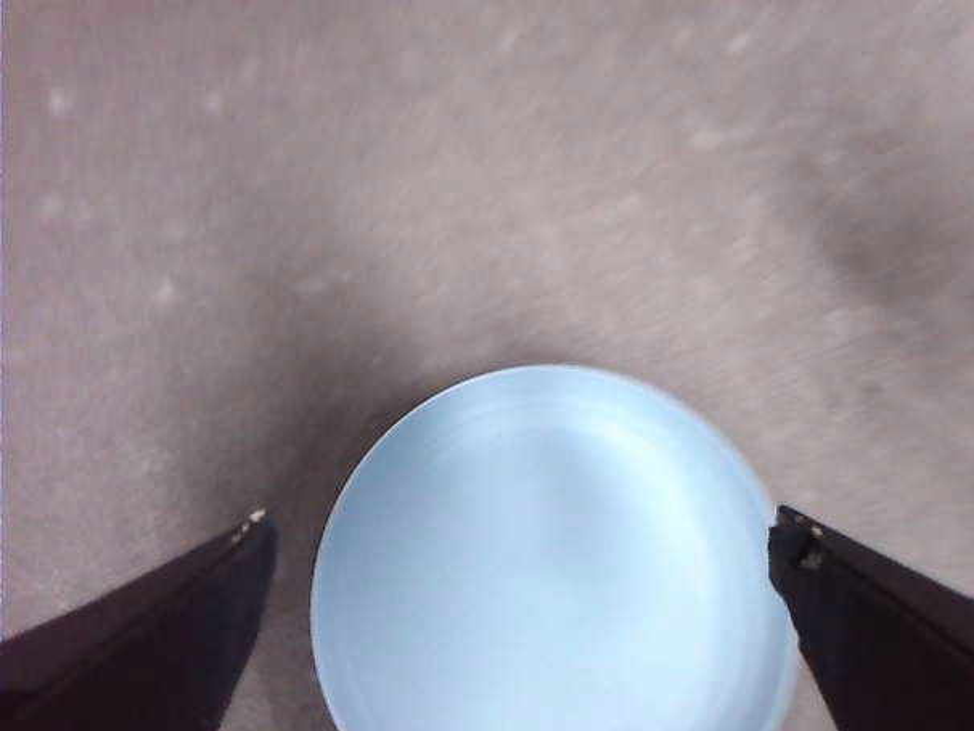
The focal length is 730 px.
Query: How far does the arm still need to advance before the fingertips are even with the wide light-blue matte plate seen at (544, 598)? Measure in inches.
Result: 6.0
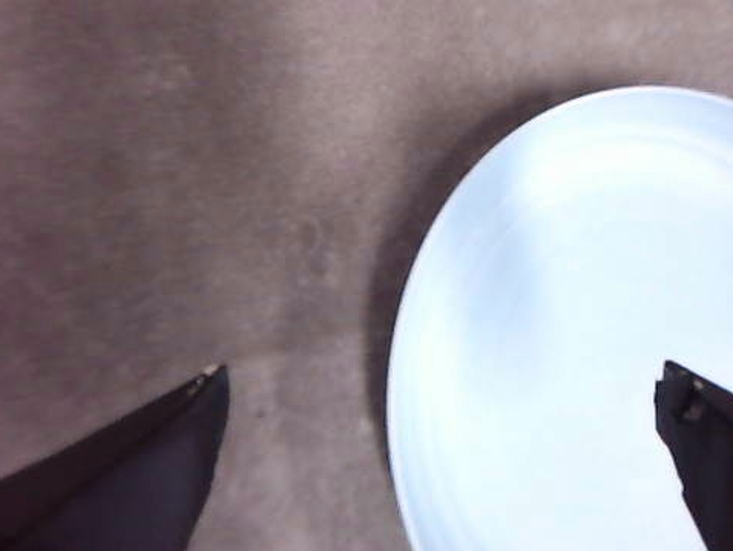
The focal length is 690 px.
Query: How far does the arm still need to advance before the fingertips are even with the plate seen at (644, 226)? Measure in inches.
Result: 4.8
